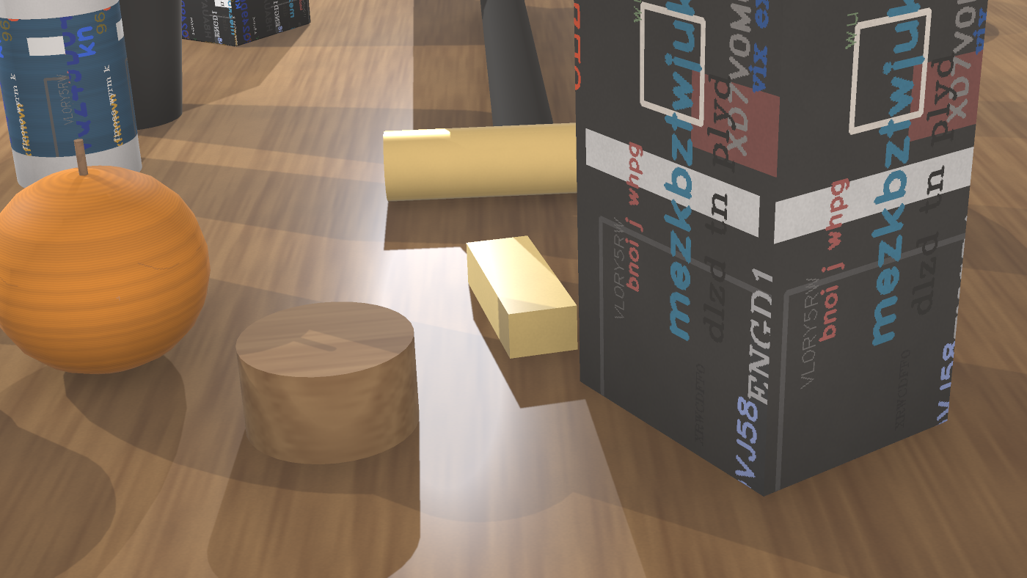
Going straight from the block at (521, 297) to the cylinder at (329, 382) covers 0.086 m.
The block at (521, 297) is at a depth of 0.433 m.
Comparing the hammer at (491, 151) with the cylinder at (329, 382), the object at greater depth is the hammer.
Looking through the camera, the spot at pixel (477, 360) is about 0.428 m away.
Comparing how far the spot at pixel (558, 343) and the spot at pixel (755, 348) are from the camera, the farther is the spot at pixel (558, 343).
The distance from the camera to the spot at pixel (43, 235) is 0.395 m.
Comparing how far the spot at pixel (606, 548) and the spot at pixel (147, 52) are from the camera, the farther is the spot at pixel (147, 52).
